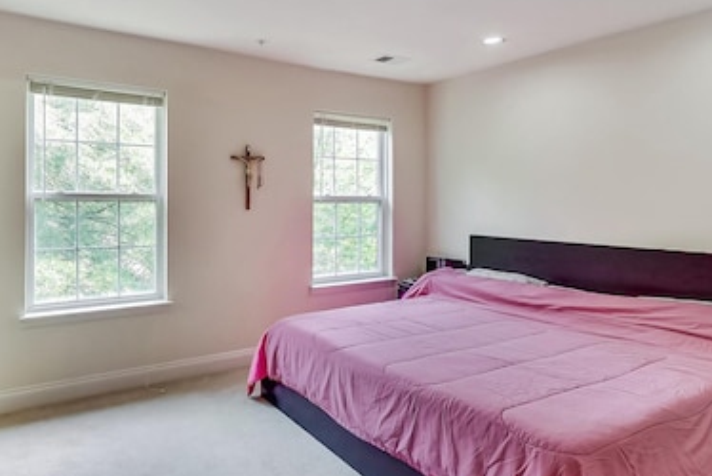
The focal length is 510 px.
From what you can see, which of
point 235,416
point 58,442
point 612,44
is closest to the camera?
point 58,442

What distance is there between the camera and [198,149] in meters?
3.59

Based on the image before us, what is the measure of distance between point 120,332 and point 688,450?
10.1ft

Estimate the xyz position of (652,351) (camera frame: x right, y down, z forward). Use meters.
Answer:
(1.45, 0.56, 2.80)

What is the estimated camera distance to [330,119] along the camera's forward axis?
439 cm

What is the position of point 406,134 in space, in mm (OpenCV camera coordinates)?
(449, -1008, 4903)

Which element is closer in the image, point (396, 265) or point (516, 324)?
point (516, 324)

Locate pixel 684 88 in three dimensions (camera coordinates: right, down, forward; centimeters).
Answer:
(197, -93, 335)

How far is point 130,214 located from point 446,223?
2.87 metres

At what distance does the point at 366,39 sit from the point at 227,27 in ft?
3.20

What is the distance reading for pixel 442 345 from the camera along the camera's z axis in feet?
9.12

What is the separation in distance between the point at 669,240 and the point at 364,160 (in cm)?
237

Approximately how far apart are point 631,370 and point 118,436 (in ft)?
8.52

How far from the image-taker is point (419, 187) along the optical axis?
16.5 feet

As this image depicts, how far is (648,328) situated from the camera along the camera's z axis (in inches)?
123

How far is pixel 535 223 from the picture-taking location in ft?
13.7

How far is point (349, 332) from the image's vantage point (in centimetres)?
297

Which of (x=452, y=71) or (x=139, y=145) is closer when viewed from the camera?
(x=139, y=145)

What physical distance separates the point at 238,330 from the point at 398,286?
1624 millimetres

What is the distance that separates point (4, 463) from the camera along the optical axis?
93.4 inches

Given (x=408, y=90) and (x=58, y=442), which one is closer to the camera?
(x=58, y=442)

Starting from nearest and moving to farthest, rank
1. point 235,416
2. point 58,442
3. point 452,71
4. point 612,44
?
point 58,442
point 235,416
point 612,44
point 452,71

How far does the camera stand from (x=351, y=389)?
250 centimetres
